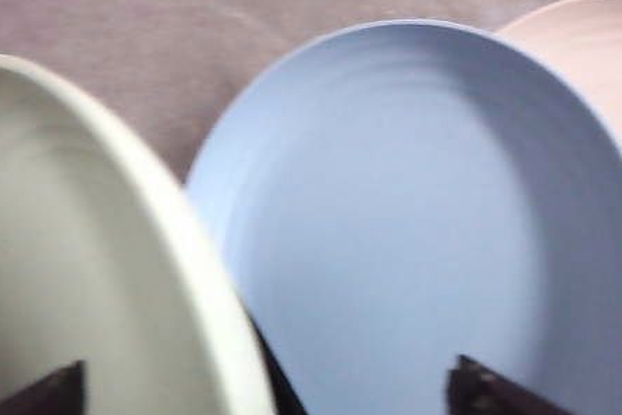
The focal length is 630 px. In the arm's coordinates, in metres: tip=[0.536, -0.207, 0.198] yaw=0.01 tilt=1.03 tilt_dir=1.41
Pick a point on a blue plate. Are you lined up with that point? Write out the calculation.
Blue plate: pixel (426, 265)
Where the gripper would land if lowered vertically: (268, 379)
Error right in the image ≈ 0.079 m
Error up in the image ≈ 0.083 m
Image right, in the arm's axes = (cos(yaw), sin(yaw)) = (cos(0.01), sin(0.01)) = (1.000, 0.010)
Image up, in the arm's axes = (-sin(yaw), cos(yaw)) = (-0.010, 1.000)
Move = error right × image right + error up × image up = 0.079 × (1.000, 0.010) + 0.083 × (-0.010, 1.000) = (0.078, 0.084) m
New position = tip + move = (0.536, -0.207) + (0.078, 0.084) = (0.614, -0.123) m
Length of the move = √(0.078² + 0.084²) = 0.115 m
Lined up (within 0.02 m)? 0.115 ≥ 0.02, so no
